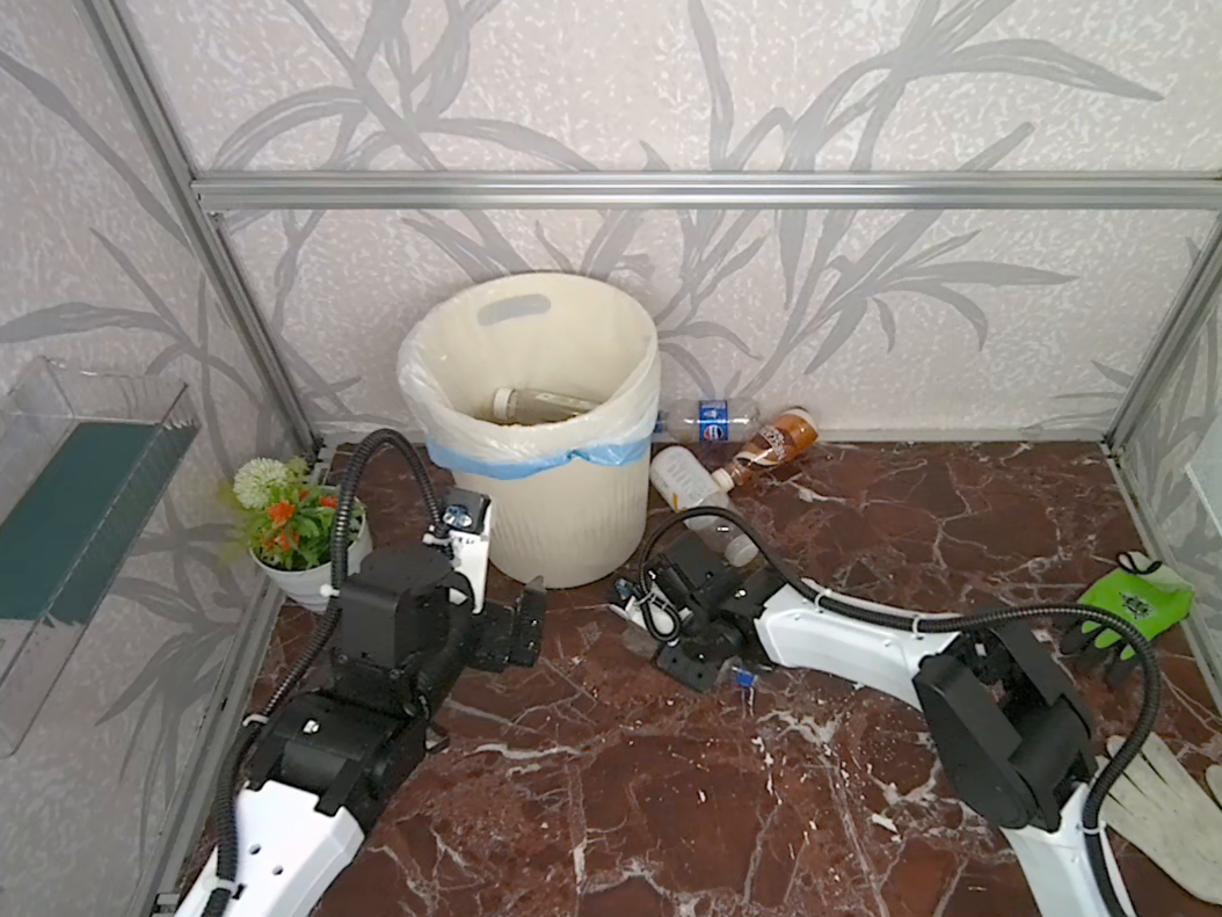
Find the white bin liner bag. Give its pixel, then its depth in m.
(500, 376), 1.071 m
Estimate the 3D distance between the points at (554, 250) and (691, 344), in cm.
22.5
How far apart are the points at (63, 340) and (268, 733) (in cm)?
52.7
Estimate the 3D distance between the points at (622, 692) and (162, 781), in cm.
51.3
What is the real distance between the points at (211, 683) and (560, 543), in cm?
46.9
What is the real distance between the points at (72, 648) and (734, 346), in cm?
82.0
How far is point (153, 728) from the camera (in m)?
0.93
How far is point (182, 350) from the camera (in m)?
0.99
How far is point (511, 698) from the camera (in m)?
0.98
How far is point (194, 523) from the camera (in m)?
1.01
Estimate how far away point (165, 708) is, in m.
0.95
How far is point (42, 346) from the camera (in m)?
0.77
